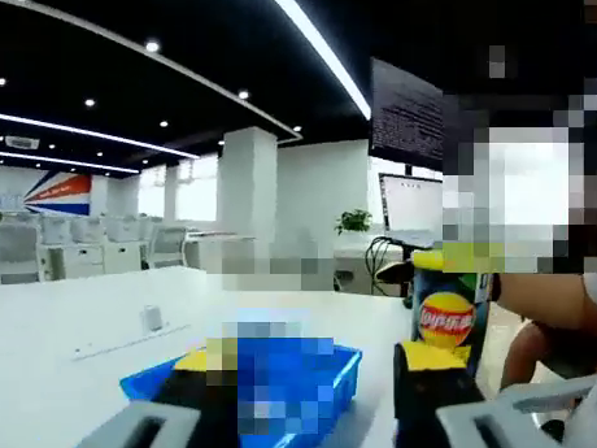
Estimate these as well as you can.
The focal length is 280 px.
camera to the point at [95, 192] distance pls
556cm
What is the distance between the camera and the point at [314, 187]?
528cm
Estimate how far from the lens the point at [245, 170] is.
457cm
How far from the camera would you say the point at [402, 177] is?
102cm
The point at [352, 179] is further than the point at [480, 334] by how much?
480cm
